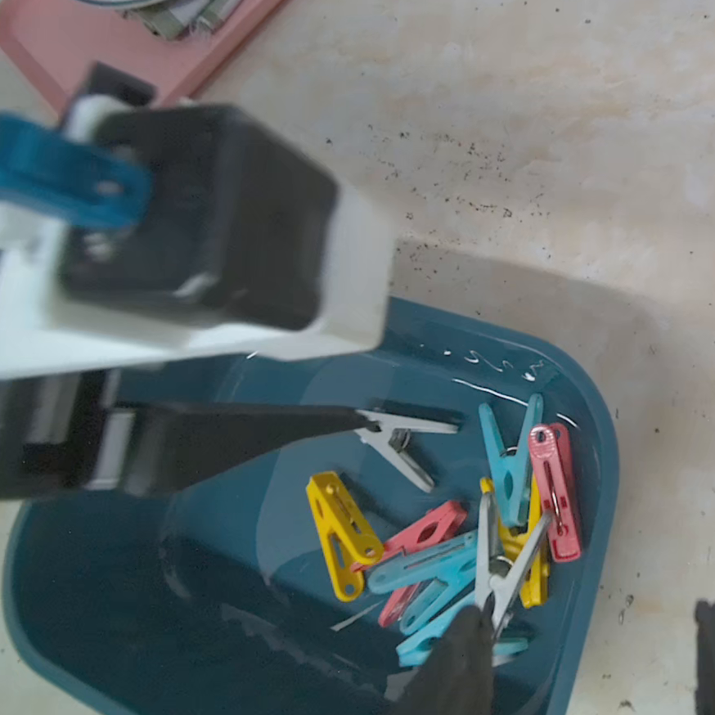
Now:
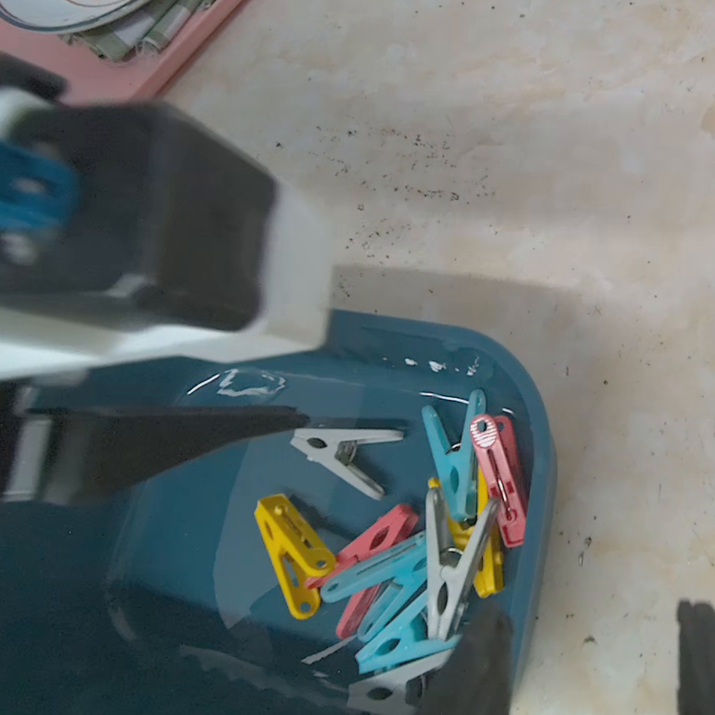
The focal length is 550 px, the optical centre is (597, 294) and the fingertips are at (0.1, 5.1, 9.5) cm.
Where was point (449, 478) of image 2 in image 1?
[503, 483]
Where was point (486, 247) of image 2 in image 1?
[537, 271]
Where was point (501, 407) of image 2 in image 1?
[560, 414]
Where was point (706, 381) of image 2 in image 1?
out of view
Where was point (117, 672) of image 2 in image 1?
[164, 631]
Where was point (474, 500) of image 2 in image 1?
[527, 508]
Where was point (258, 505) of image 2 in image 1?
[310, 481]
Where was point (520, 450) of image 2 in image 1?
[576, 466]
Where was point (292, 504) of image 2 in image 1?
[343, 483]
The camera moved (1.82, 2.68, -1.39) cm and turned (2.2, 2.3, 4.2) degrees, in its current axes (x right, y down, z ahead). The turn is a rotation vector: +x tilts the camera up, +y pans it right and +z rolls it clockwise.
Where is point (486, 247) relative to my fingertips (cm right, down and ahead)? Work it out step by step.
In image 1: (537, 271)
Lens distortion: small
With the camera's turn undone = (537, 271) rotated by (-2.2, -2.3, -4.2) degrees = (514, 297)
Shift in y = 297 − 247 = 50 px
Pixels from centre = 297 − 294 = 3 px
Depth = (focal length × move down − pixels from centre × move ahead) / shift = (550 × 2.68 − 3 × (-1.39)) / 50 = (1474 − (-4.17)) / 50 = 1478.17 / 50 = 29.6 cm
Right of the camera = (x − centre x) × depth / focal length = (486 − 597) × 29.6 / 550 = -6.0 cm
Down from the camera = (y − centre y) × depth / focal length = (247 − 294) × 29.6 / 550 = -2.5 cm
From the fingertips = (right, down, depth) − fingertips = (-6.0, -2.5, 29.6) − (0.1, 5.1, 9.5) = (-6.1, -7.6, 20.1) cm
Between the fingers? no
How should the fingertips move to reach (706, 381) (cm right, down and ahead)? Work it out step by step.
In image 1: out of view, so can't triangulate
Depth by eye ≈ 25.9 cm
Right of the camera ≈ 5.1 cm
Down from the camera ≈ 3.8 cm
From the fingertips = (right, down, depth) − fingertips = (5.1, 3.8, 25.9) − (0.1, 5.1, 9.5) = (5.0, -1.3, 16.4) cm
Between the fingers? no
